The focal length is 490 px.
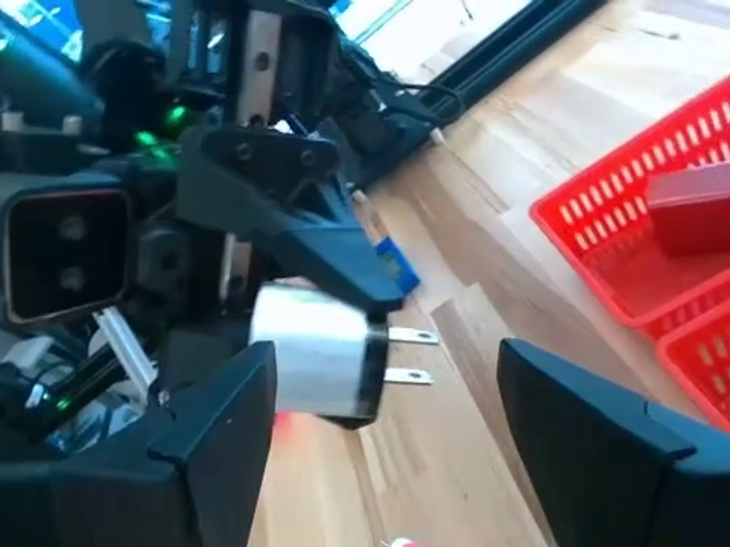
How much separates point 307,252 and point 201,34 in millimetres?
77

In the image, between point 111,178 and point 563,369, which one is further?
point 111,178

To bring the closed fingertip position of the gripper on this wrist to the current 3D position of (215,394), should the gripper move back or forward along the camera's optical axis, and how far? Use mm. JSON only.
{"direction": "back", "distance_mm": 33}

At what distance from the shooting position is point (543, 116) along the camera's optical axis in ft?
1.522

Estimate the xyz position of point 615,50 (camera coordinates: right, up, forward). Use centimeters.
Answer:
(23.2, 20.7, 46.0)

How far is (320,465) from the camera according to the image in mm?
372

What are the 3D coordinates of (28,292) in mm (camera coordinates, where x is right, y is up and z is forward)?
(-102, -6, 144)

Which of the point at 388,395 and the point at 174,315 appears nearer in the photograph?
the point at 174,315

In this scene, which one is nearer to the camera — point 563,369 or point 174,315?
point 563,369

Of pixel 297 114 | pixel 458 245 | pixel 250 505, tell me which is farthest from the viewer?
pixel 458 245

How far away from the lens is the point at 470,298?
385 millimetres

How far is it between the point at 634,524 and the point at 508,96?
51.3cm

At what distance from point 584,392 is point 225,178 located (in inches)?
4.63

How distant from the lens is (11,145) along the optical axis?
15.0 cm

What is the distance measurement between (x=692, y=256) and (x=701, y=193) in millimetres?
48

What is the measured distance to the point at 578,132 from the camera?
42.5 centimetres

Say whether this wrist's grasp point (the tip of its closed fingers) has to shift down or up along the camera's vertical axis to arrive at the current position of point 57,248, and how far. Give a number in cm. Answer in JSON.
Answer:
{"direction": "up", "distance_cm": 2.6}

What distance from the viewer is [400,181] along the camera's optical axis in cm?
53.9

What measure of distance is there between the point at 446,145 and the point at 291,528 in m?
0.393

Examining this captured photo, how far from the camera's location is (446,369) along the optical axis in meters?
0.358

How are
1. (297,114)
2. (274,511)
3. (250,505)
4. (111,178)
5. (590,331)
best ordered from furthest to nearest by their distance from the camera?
(274,511)
(590,331)
(297,114)
(111,178)
(250,505)

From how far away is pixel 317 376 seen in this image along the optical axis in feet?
0.408

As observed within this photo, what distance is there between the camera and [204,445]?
63 millimetres

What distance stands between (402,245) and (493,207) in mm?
92

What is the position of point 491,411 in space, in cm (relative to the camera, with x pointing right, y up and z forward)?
(8.1, -8.9, 31.9)

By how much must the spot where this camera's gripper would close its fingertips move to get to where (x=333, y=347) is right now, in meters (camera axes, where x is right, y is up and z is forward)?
(-0.015, 0.000, 0.015)

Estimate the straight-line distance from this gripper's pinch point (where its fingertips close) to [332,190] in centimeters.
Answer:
8.7
